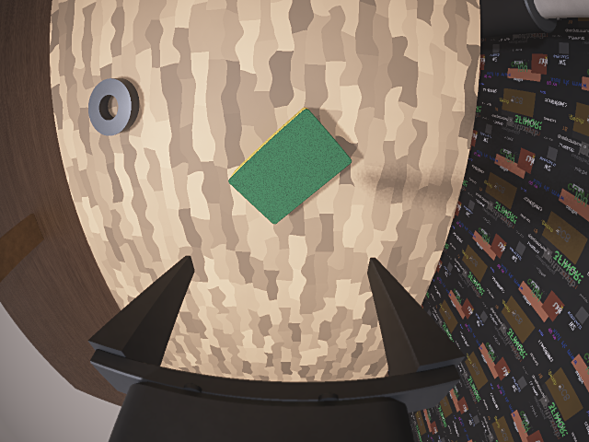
The sponge seen at [290, 167] and the surface at [384, 228]: which is further from the camera? Use a full sentence.

Of the sponge seen at [290, 167] and the surface at [384, 228], the one farther from the camera is the surface at [384, 228].

For this image, determine the depth of the surface at [60, 216]. (Unit: inches) Use a full sentence.

In camera coordinates, the surface at [60, 216] has a depth of 50.0in.

distance camera the surface at [520, 273]
(Unit: inches) Use a full sentence.

The camera is separated from the surface at [520, 273] by 16.1in.

How far does the camera sit from the surface at [574, 179] (inches)? Use a full sentence.

From the viewpoint of this photo, the surface at [574, 179] is 10.2in away.

Is the surface at [300, 167] more distant from the camera than 6in?

yes

Depth reading at the surface at [202, 163] (inches)? Use a full sentence.

The z-distance from the camera to the surface at [202, 163] is 11.4in.

